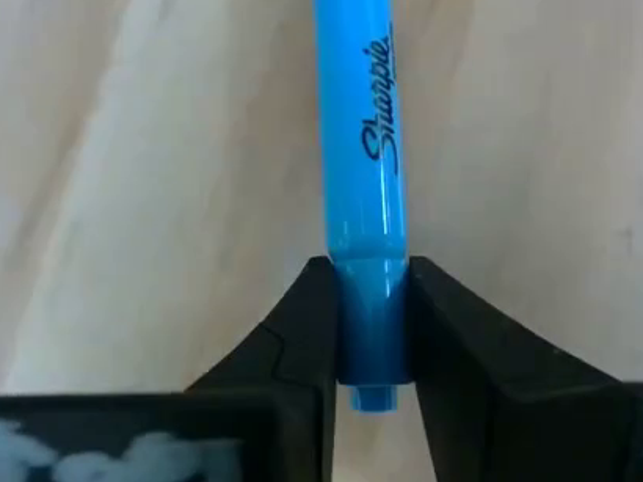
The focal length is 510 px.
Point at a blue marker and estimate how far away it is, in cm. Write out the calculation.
Position in the image: (359, 140)
Edges: (323, 167), (402, 163)
Apparent span = √((402 − 323)² + (167 − 163)²) = 79 px
Real span ≈ 1.5 cm
Depth = focal length × real span / apparent span = 510 × 1.5 / 79 = 9.7 cm
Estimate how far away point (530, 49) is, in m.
0.12
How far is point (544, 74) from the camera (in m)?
0.12
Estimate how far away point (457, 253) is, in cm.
11.3
